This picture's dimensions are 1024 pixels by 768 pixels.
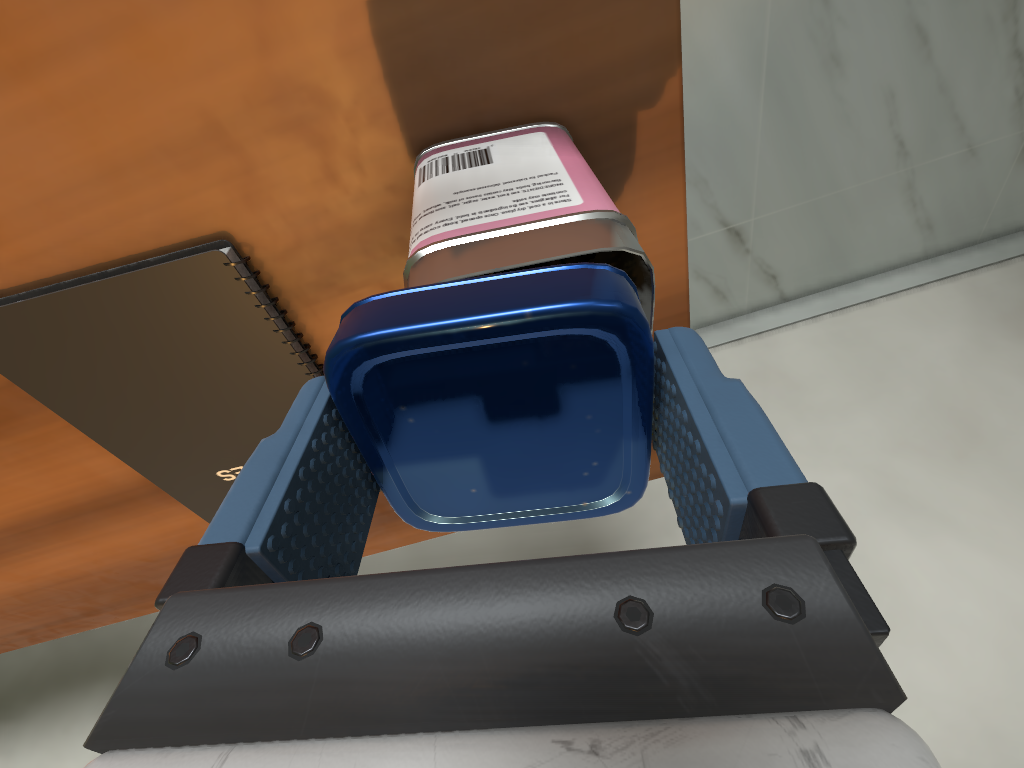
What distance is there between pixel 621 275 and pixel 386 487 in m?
0.085

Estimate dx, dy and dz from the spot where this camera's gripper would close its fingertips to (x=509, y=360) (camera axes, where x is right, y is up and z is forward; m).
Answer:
(0.002, 0.011, -0.028)

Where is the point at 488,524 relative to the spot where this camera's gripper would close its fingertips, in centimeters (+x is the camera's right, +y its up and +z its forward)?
(-0.5, -3.7, 1.1)

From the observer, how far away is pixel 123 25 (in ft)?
0.543

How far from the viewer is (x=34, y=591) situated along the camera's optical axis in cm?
42.5

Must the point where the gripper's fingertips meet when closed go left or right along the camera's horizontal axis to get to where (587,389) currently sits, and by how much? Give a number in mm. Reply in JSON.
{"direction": "right", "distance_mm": 20}

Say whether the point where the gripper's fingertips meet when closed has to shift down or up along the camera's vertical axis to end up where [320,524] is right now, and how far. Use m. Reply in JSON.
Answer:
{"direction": "down", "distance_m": 0.026}

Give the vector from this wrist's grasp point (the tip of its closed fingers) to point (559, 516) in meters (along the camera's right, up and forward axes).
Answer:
(0.017, -0.034, 0.009)

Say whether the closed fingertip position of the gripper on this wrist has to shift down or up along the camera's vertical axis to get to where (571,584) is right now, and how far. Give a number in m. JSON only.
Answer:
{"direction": "down", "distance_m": 0.021}

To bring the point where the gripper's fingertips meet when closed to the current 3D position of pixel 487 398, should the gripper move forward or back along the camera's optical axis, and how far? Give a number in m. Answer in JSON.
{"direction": "back", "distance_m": 0.021}

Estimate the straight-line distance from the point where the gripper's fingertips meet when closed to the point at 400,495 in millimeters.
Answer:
40

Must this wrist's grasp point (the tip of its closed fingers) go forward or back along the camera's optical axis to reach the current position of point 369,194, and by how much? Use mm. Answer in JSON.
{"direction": "forward", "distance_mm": 85}

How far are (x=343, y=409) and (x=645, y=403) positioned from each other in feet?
0.238

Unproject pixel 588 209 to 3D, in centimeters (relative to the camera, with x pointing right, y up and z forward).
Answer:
(2.3, 5.3, 14.0)

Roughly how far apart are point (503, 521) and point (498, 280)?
7.5 centimetres

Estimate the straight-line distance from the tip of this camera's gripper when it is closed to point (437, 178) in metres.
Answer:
0.100

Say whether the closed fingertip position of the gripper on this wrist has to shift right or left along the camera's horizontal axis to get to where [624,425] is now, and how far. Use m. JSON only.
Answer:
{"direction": "right", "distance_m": 0.031}

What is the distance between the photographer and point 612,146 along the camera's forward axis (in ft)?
0.702

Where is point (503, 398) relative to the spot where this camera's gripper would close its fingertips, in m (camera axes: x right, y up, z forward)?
(0.000, 0.003, -0.021)

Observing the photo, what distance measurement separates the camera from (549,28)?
0.181 meters
